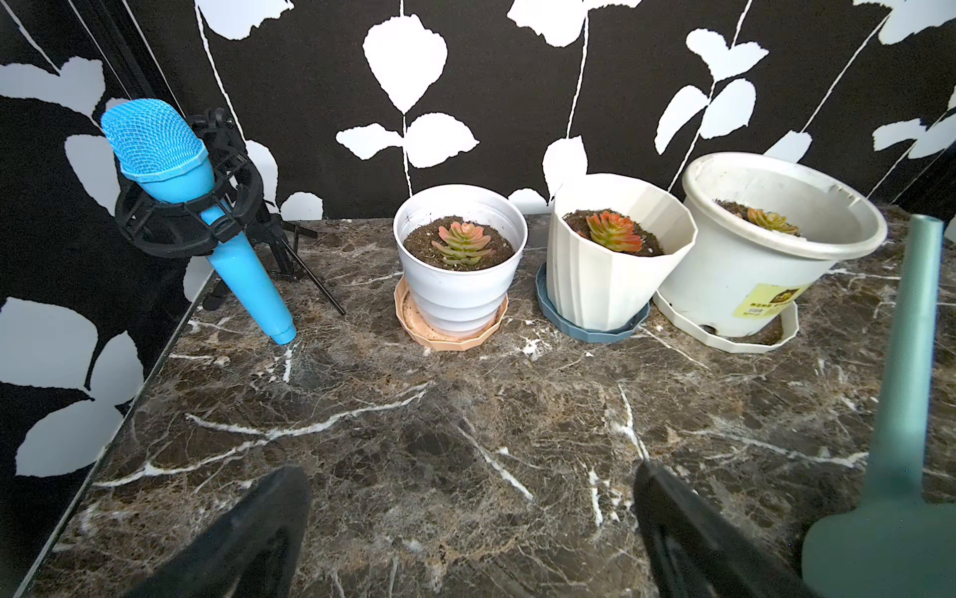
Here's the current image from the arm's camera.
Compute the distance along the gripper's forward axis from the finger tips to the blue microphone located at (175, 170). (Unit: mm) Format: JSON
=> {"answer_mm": 168}
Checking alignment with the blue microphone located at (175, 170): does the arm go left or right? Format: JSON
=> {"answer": "left"}
